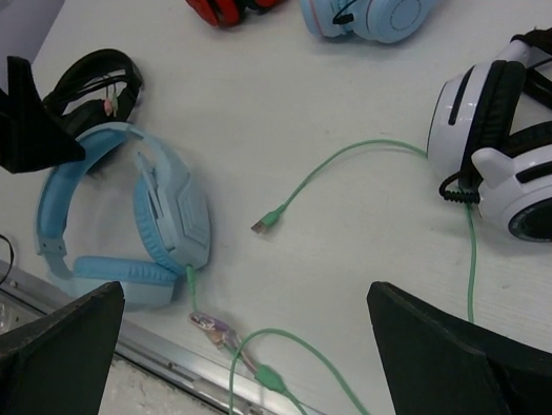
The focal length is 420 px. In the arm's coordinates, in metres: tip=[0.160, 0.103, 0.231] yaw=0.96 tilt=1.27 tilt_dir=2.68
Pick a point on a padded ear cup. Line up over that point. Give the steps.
Padded ear cup: at (504, 83)
Spot straight below the gripper: (372, 349)
Offset right in the picture ≈ 0.128 m
Offset up in the picture ≈ 0.161 m
Picture right, in the arm's axes = (cos(yaw), sin(yaw)) = (cos(0.96), sin(0.96)) = (0.574, 0.819)
Picture up, in the arm's axes = (-sin(yaw), cos(yaw)) = (-0.819, 0.574)
Move = offset right × picture right + offset up × picture up = 0.128 × (0.574, 0.819) + 0.161 × (-0.819, 0.574) = (-0.058, 0.197) m
Target = tip + move = (0.160, 0.103) + (-0.058, 0.197) = (0.102, 0.300) m
Length of the move = √((-0.058)² + 0.197²) = 0.205 m
Lined up to begin with (within 0.02 m)? 0.205 ≥ 0.02, so no
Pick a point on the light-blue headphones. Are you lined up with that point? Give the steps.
Light-blue headphones: at (385, 4)
Spot straight below the gripper: (372, 349)
Offset right in the picture ≈ 0.062 m
Offset up in the picture ≈ 0.305 m
Picture right, in the arm's axes = (cos(yaw), sin(yaw)) = (cos(0.96), sin(0.96)) = (0.574, 0.819)
Picture up, in the arm's axes = (-sin(yaw), cos(yaw)) = (-0.819, 0.574)
Move = offset right × picture right + offset up × picture up = 0.062 × (0.574, 0.819) + 0.305 × (-0.819, 0.574) = (-0.214, 0.226) m
Target = tip + move = (0.160, 0.103) + (-0.214, 0.226) = (-0.054, 0.329) m
Length of the move = √((-0.214)² + 0.226²) = 0.311 m
Lined up (within 0.02 m)? 0.311 ≥ 0.02, so no
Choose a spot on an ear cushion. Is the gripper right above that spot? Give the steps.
Ear cushion: at (144, 216)
Spot straight below the gripper: (372, 349)
Offset right in the picture ≈ -0.183 m
Offset up in the picture ≈ 0.125 m
Picture right, in the arm's axes = (cos(yaw), sin(yaw)) = (cos(0.96), sin(0.96)) = (0.574, 0.819)
Picture up, in the arm's axes = (-sin(yaw), cos(yaw)) = (-0.819, 0.574)
Move = offset right × picture right + offset up × picture up = -0.183 × (0.574, 0.819) + 0.125 × (-0.819, 0.574) = (-0.207, -0.078) m
Target = tip + move = (0.160, 0.103) + (-0.207, -0.078) = (-0.047, 0.025) m
Length of the move = √((-0.207)² + (-0.078)²) = 0.221 m
Lined up (within 0.02 m)? 0.221 ≥ 0.02, so no
